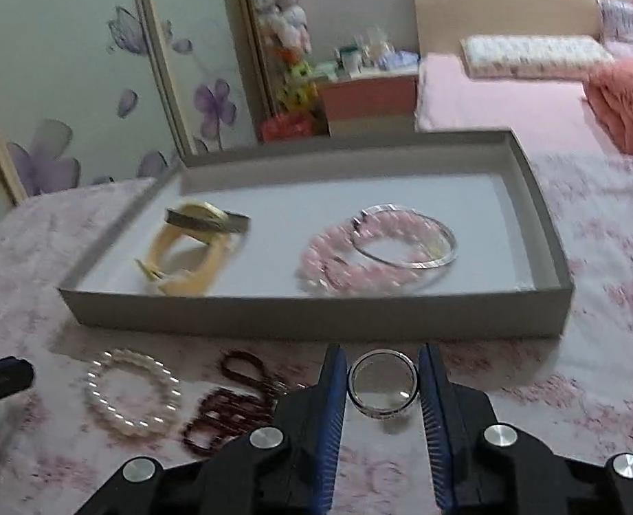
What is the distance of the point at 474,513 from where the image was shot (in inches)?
2.42

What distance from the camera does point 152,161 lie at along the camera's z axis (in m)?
1.465

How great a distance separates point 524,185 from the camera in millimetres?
275

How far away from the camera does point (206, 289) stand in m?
0.280

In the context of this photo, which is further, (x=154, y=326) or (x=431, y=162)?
(x=431, y=162)

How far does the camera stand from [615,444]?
0.437 feet

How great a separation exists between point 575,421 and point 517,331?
2.17 inches

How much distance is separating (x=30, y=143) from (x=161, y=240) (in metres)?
0.970

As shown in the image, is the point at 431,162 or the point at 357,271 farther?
the point at 431,162

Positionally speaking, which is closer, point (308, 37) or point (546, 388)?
point (546, 388)

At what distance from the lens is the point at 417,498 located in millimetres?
145

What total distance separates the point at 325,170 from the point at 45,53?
1.092 m

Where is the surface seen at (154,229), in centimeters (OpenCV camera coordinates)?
(-15.2, -2.5, 37.4)

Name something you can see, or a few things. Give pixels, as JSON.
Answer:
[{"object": "pink bead bracelet", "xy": [343, 265]}, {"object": "white pearl bracelet", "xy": [132, 400]}, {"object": "yellow bangle", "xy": [189, 254]}, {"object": "silver bangle", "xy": [405, 240]}, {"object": "silver ring", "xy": [383, 390]}]

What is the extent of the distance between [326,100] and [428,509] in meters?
1.940

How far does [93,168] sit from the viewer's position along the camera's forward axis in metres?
1.185

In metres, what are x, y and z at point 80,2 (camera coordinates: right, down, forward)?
(-0.785, -0.778, 1.006)

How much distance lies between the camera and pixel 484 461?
7.0 centimetres
